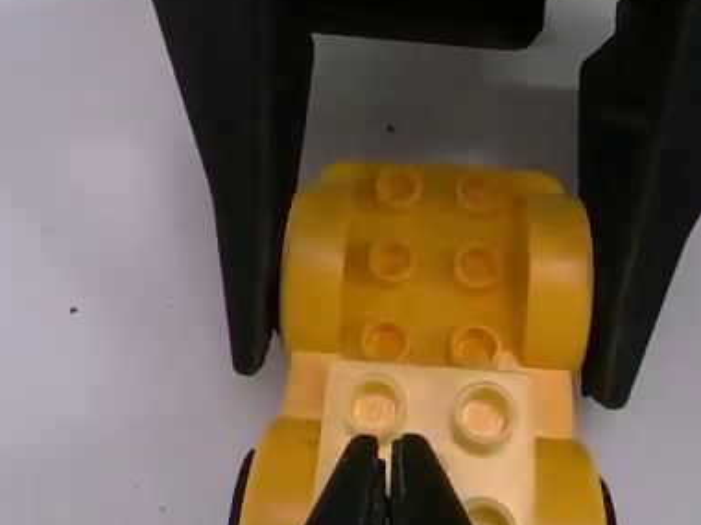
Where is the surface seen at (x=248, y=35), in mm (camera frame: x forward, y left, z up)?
(105, 15, 34)

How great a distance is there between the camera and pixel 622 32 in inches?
5.24

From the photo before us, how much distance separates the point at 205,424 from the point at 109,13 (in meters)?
0.116

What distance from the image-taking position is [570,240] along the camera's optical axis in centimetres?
12.4

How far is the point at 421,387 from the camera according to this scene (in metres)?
0.113

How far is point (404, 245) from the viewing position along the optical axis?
0.431ft

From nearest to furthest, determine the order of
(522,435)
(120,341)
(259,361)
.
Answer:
(522,435) → (259,361) → (120,341)

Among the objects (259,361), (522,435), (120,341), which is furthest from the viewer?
(120,341)

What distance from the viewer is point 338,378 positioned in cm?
11.6

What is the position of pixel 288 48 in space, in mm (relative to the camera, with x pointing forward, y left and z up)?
(120, 10, 36)

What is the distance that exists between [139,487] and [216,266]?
4.8cm

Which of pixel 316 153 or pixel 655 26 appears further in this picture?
pixel 316 153

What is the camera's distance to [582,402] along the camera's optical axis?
146 millimetres

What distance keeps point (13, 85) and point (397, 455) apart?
0.496 feet

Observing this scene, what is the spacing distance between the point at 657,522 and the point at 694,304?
4.6 centimetres

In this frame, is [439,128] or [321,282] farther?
[439,128]

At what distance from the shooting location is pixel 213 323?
6.16 inches

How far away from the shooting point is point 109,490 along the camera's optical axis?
0.470 feet

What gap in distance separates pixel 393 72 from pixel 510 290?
0.076 m

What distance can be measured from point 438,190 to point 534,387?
0.139ft

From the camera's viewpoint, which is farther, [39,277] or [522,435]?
[39,277]

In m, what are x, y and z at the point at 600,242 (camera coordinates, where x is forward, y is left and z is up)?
(0.127, -0.045, 0.004)

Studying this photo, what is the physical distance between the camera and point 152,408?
150mm
